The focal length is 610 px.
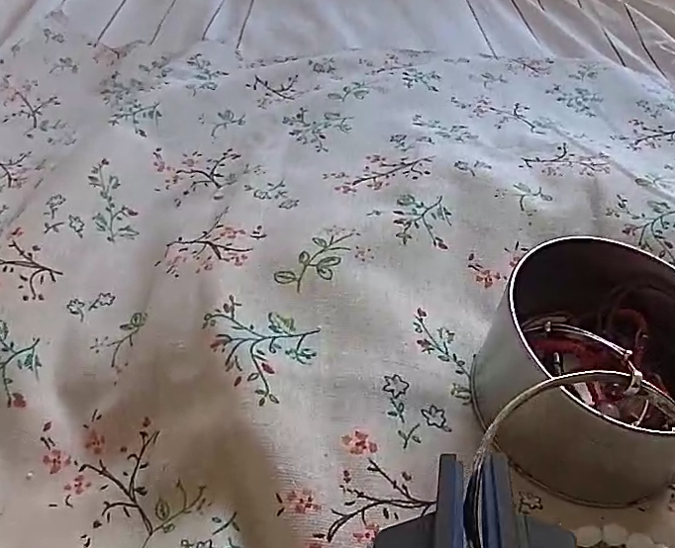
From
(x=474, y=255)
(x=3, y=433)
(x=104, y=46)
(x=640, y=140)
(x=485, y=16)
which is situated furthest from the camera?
(x=485, y=16)

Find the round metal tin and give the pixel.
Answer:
[595, 408]

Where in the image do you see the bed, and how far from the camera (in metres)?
(70,269), 0.282 metres

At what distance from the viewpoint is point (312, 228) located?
0.285 metres

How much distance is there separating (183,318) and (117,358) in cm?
3.8

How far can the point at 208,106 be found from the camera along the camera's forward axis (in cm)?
41.4

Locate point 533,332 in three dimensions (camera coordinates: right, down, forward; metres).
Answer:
(0.078, 0.023, 0.235)

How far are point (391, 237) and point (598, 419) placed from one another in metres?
0.137

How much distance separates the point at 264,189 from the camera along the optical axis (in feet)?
1.071

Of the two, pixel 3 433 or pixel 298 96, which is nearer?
pixel 3 433

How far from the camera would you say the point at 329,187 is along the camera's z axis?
0.326 m

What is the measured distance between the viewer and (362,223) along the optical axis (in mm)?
287

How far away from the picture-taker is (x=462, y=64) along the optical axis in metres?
0.490

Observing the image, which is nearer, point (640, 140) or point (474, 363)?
point (474, 363)

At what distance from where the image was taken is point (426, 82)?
452mm

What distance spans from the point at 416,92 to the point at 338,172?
0.135 metres

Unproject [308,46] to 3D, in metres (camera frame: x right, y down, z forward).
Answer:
(-0.033, -0.209, 0.540)

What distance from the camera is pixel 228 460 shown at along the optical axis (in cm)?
19.6

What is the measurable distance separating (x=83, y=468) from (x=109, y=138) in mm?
204
